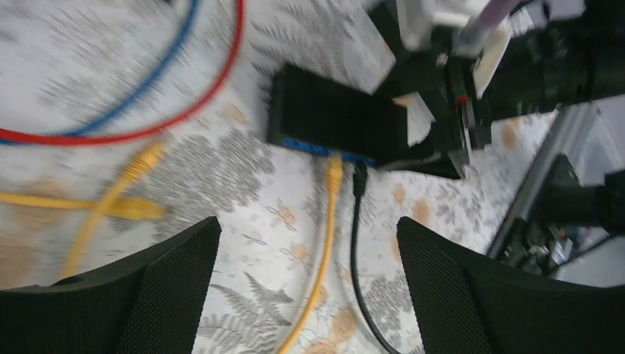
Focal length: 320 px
### Give me the depth of the spot at pixel (x=579, y=47). I need it in cm.
18.8 centimeters

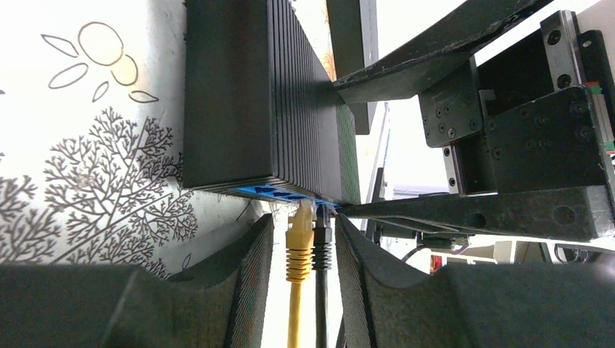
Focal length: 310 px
### Give me the depth of the spot at pixel (x=146, y=66). I need it in cm.
8.5 centimeters

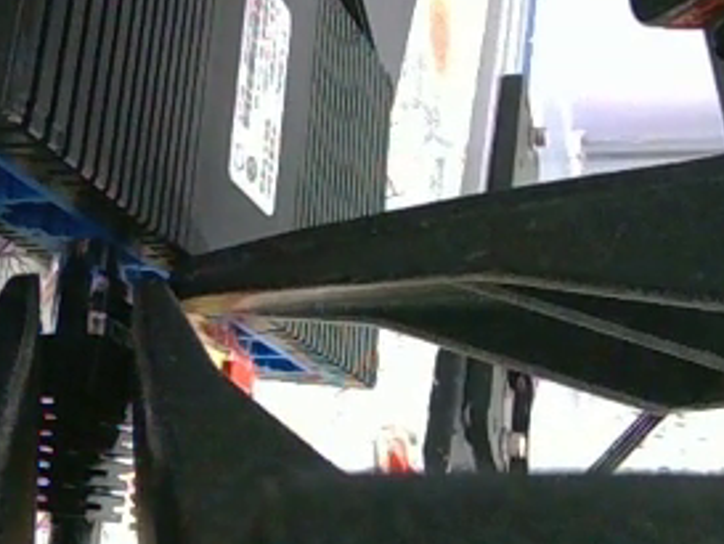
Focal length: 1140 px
### Give me the depth of the spot at pixel (x=340, y=431). I need it in cm.
30.5 centimeters

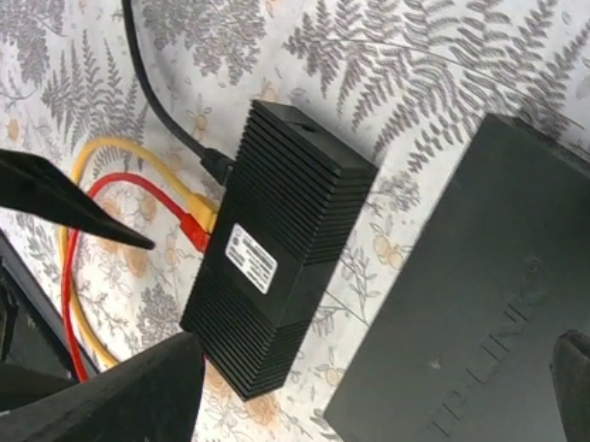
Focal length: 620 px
### Give me the depth of the spot at pixel (x=543, y=366). I need it in cm.
20.1 centimeters

